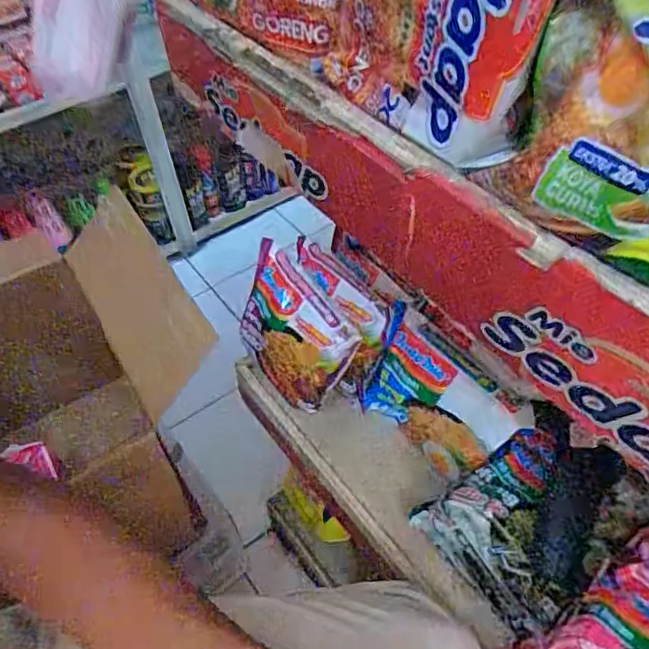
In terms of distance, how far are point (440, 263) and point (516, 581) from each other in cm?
33.8

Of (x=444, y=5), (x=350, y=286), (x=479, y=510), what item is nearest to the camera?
(x=444, y=5)

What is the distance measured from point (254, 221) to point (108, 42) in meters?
0.56

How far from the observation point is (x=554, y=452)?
1.652 ft

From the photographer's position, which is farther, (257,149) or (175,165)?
(175,165)

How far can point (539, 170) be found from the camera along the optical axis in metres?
0.20

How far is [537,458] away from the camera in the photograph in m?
0.51

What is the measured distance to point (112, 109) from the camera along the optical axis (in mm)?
1266

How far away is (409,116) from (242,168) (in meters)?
1.28

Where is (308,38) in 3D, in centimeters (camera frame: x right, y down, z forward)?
(-0.8, -14.4, 28.8)

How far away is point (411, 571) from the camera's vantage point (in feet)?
1.70

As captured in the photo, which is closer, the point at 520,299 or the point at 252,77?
the point at 520,299

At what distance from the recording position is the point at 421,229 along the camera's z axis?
24.3 centimetres

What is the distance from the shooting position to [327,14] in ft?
0.90

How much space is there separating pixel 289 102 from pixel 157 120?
3.854ft

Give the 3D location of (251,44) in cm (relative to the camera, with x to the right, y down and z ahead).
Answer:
(-3.9, -15.0, 30.3)

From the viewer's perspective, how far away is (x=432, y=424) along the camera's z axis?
548 millimetres

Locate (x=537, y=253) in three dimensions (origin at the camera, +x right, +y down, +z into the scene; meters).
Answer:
(0.075, -0.025, 0.203)

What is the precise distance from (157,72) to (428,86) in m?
1.13

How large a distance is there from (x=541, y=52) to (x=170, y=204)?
4.489 feet

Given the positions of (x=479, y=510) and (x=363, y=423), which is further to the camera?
(x=363, y=423)

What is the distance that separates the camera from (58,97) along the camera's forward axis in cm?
123.7

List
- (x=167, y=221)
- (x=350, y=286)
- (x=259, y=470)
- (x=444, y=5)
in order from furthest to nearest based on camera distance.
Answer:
1. (x=167, y=221)
2. (x=259, y=470)
3. (x=350, y=286)
4. (x=444, y=5)
